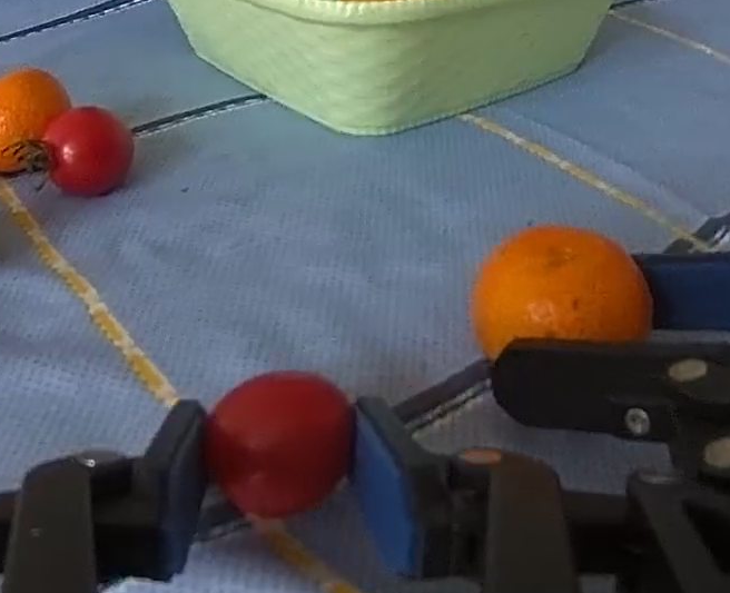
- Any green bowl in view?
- Yes.
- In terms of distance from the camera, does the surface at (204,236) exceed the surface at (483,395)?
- Yes.
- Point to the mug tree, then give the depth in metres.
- No mug tree in view.
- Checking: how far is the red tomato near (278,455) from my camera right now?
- 0.135 m.
